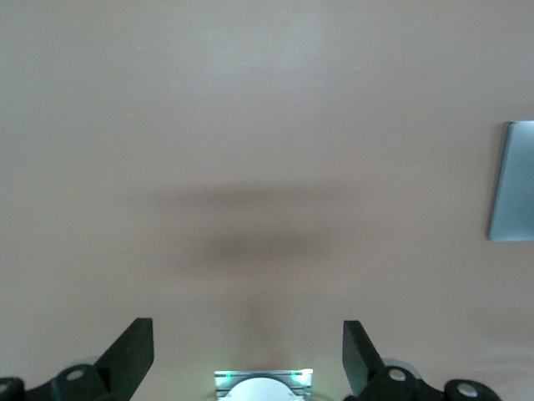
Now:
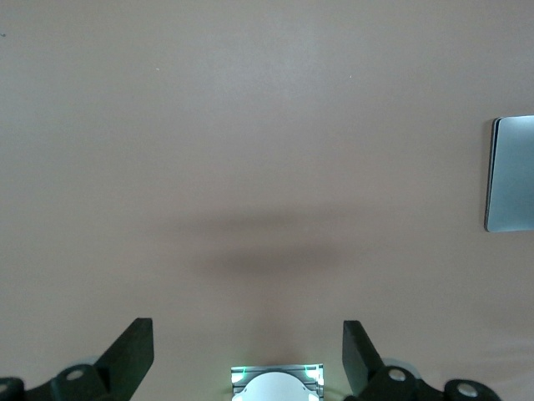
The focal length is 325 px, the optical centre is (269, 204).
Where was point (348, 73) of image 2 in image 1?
[354, 64]
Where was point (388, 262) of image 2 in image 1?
[384, 269]
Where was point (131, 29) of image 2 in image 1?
out of view
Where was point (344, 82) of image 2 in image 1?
[349, 73]
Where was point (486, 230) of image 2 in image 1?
[489, 238]
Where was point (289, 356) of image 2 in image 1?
[275, 360]
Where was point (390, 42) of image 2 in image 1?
[402, 31]
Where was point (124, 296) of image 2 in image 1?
[101, 295]
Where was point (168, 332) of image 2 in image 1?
hidden
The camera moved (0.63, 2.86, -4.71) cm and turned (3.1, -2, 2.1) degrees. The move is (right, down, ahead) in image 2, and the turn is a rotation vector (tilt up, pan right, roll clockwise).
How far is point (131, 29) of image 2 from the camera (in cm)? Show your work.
Match in image 1: out of view, so can't triangulate
Depth by eye ≈ 53.3 cm
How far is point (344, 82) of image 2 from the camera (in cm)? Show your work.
Match in image 1: (349, 73)
Lens distortion: small
Without the rotation = (349, 73) rotated by (-3.1, 2, -2.1) degrees = (355, 89)
Parallax in x = 355 - 344 = 11 px
Pixels from centre = 355 - 269 = 86 px
Depth = (focal length * move right - pixels from centre * move ahead) / parallax = (325 * 0.63 - 86 * (-4.71)) / 11 = (204.75 - (-405.06)) / 11 = 609.81 / 11 = 55.4 cm
